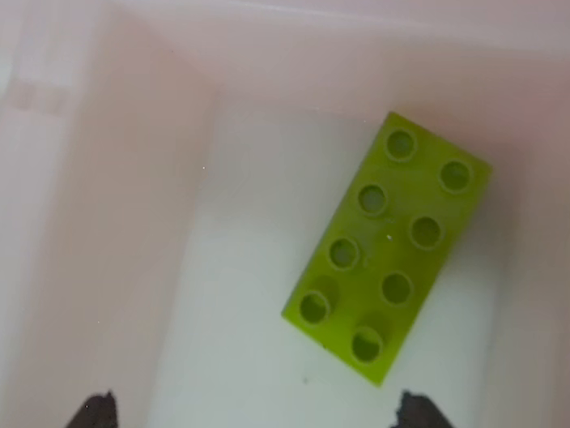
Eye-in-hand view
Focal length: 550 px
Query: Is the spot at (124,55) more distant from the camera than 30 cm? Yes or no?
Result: No
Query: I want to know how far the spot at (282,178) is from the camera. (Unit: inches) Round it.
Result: 7
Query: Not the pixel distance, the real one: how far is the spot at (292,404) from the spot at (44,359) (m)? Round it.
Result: 0.08
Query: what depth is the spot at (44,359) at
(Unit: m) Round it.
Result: 0.13
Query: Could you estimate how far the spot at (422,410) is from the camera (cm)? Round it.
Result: 9
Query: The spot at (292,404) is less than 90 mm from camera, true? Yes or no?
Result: No
